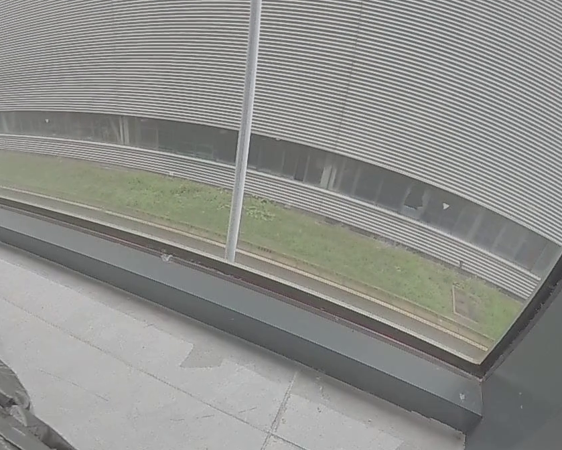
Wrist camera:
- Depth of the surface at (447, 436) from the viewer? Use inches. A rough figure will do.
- Depth: 16 inches.
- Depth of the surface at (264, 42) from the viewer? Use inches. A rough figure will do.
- Depth: 17 inches.
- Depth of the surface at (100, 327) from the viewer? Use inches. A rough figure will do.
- Depth: 17 inches.
